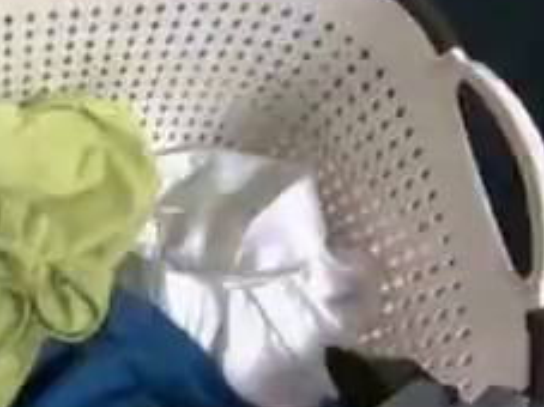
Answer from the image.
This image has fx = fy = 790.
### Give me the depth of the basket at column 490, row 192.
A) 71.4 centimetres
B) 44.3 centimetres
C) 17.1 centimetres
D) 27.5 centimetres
B)

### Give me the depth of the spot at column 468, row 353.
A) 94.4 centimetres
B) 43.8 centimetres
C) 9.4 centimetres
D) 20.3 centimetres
B)

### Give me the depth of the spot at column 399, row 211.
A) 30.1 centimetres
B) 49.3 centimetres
B)

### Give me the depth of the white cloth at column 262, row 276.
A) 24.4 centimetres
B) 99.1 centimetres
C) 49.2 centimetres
C)

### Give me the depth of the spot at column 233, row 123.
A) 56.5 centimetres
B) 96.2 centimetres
A)

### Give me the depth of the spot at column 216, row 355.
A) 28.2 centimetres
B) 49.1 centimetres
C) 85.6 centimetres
B)

